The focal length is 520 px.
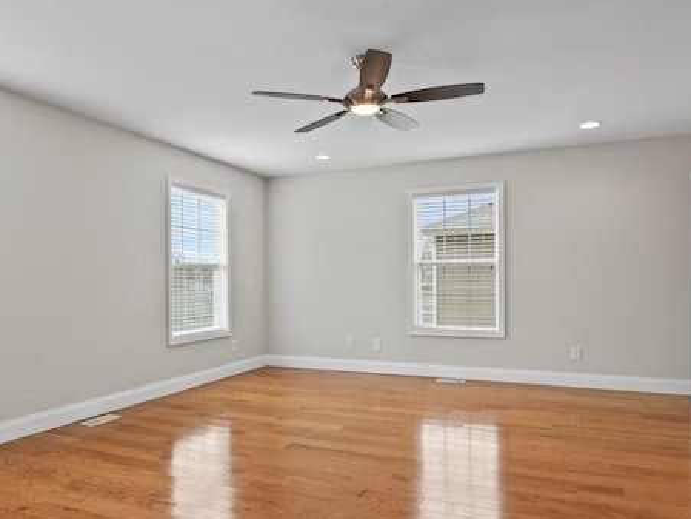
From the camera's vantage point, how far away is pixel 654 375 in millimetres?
5262

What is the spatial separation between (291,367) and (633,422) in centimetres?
391

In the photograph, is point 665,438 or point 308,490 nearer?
point 308,490

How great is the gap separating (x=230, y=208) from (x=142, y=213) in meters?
1.44

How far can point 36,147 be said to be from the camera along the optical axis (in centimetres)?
387

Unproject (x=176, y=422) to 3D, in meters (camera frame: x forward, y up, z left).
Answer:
(4.06, -1.31, 1.36)

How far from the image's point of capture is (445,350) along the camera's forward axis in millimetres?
6032

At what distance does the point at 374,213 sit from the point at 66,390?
3871 millimetres

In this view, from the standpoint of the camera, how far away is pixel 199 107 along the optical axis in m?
4.14

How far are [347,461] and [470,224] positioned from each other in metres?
3.57

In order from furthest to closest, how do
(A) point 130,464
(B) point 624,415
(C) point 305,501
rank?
(B) point 624,415, (A) point 130,464, (C) point 305,501

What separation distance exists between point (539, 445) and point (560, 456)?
0.22 meters

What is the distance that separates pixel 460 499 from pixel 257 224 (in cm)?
481

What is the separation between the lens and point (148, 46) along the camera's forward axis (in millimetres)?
3097

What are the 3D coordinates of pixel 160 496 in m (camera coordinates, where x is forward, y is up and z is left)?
(2.64, -1.25, 0.97)

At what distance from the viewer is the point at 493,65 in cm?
350

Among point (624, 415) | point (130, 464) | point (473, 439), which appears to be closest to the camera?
point (130, 464)

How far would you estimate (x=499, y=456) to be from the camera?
3.31 meters

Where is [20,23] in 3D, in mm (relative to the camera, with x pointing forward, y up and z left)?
(2764, 1252, 1732)

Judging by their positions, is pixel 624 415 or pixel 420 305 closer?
pixel 624 415

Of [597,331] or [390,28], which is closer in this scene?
[390,28]

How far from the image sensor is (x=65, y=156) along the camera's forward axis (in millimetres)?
4118

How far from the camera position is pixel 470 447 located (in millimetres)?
3486
